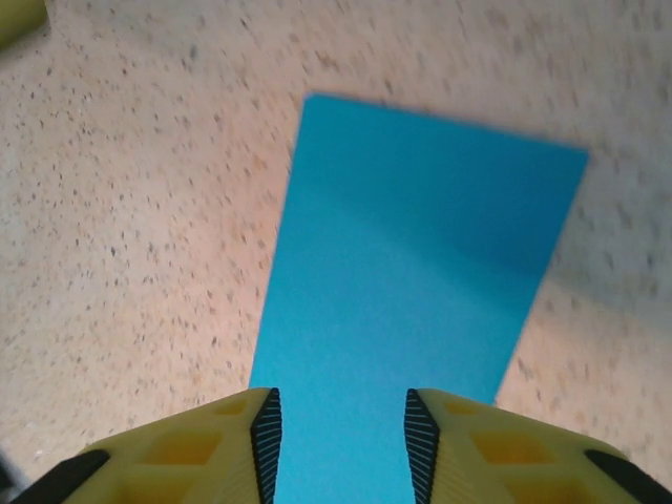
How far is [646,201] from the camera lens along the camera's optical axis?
0.374ft

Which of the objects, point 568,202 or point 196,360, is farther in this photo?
point 196,360

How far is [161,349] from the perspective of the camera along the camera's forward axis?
8.00 inches

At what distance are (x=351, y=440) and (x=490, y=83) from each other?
140 millimetres

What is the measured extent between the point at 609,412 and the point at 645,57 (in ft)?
0.337

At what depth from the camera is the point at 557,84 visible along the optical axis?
118 millimetres

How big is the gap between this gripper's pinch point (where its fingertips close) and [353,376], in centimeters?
6.9

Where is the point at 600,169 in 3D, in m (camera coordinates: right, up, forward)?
(0.076, 0.025, 0.117)

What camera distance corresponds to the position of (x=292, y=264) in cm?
16.5

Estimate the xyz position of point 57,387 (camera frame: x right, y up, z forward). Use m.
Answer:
(-0.169, -0.080, 0.246)

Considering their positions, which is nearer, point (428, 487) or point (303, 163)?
point (428, 487)

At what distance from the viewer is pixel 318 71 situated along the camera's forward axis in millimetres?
148

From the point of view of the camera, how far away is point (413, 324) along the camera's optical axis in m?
0.147

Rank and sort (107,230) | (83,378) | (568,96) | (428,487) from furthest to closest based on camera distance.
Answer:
(83,378) → (107,230) → (568,96) → (428,487)

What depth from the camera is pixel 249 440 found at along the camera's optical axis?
2.79 inches

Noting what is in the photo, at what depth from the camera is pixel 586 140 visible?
0.386 feet

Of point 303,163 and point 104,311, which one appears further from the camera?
point 104,311

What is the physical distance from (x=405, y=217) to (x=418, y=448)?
78mm

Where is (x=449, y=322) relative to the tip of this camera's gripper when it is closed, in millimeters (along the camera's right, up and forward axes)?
(37, 12, 49)

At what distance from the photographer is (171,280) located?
193 mm

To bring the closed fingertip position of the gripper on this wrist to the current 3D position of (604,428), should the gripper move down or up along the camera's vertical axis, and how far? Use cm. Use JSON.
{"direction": "down", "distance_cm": 1.9}

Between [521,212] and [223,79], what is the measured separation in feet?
0.409

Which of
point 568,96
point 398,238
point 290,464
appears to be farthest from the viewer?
point 290,464

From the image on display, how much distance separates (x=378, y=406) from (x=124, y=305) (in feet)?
0.458

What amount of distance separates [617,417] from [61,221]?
0.867 feet

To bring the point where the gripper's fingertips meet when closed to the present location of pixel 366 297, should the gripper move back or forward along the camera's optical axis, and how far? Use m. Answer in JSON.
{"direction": "forward", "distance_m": 0.060}

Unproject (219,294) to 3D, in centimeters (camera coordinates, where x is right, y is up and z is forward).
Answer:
(-5.2, -1.7, 18.2)
